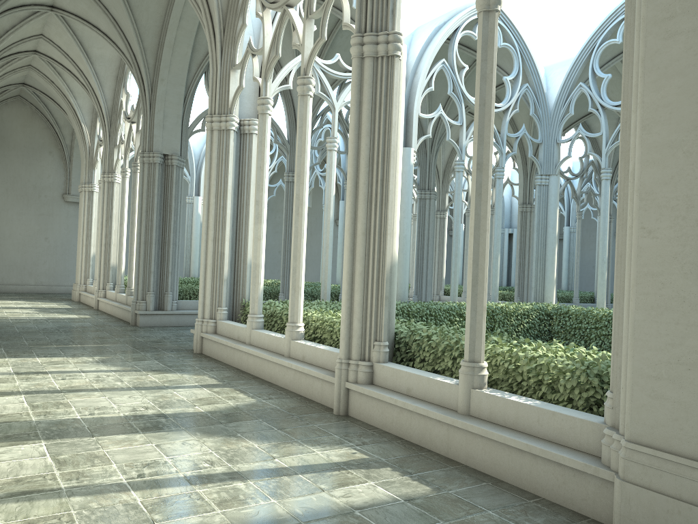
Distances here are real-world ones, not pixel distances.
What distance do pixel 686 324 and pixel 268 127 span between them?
6.94 meters

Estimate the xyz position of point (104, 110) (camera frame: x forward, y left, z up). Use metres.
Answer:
(17.78, 7.19, 4.46)

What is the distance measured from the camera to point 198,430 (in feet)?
18.4

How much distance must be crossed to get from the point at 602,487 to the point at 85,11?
1526 cm

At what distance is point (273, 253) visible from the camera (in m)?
30.0

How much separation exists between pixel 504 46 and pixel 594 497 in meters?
12.3

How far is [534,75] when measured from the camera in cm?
1461

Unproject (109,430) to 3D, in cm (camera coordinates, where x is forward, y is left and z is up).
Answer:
(548, 217, -152)

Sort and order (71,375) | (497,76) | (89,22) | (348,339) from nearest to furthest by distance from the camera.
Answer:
(348,339), (71,375), (89,22), (497,76)

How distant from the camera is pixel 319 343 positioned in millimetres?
8189

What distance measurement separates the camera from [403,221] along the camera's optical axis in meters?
12.3

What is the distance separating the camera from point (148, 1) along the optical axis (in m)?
13.1

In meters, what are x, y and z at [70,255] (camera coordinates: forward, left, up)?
(25.05, 11.54, 0.27)

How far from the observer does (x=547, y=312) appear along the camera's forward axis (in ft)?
44.3

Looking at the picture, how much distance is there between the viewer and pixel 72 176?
81.4ft

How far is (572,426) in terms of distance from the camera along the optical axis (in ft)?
14.0

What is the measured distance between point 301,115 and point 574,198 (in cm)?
1761

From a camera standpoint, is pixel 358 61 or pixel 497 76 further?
pixel 497 76

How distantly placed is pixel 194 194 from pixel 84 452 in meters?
19.7

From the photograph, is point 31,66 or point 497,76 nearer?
point 497,76

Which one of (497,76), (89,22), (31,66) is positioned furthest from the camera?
(31,66)

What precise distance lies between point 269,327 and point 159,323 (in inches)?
217

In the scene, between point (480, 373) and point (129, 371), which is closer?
point (480, 373)
